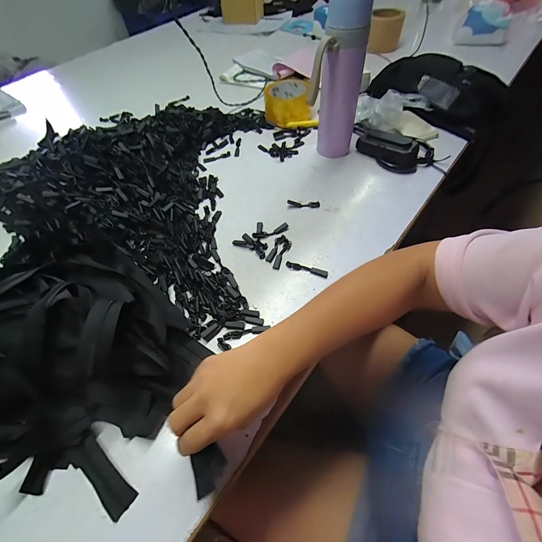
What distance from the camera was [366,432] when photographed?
1.322 ft

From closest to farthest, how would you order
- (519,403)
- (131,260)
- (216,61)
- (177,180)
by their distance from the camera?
(519,403) → (131,260) → (177,180) → (216,61)

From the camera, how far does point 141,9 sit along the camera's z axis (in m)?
1.709

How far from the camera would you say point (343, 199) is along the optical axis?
475 mm

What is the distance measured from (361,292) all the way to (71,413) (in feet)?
1.054

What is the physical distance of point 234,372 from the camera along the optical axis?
0.244 metres

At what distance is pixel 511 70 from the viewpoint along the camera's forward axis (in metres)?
0.881

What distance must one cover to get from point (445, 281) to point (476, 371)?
81mm

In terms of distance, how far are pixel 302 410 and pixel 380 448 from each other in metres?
0.116

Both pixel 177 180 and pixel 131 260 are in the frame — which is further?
pixel 177 180

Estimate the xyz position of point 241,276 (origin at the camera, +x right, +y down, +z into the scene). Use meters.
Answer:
(-0.042, 0.008, 0.397)

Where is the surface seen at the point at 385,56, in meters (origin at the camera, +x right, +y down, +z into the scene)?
(0.319, -0.595, 0.774)

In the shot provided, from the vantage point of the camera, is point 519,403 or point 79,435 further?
point 79,435

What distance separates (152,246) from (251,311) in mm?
195

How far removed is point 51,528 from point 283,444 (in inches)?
10.45

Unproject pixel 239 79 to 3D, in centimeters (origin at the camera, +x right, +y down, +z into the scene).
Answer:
(-8.4, -51.7, 75.1)

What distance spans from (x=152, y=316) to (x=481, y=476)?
0.343 m

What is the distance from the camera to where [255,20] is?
101.9 centimetres

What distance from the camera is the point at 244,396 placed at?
235 millimetres

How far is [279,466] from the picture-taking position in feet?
1.272

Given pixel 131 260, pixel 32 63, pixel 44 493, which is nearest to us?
pixel 44 493

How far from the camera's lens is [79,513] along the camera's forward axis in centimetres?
25.8

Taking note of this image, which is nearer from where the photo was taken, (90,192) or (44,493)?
(44,493)
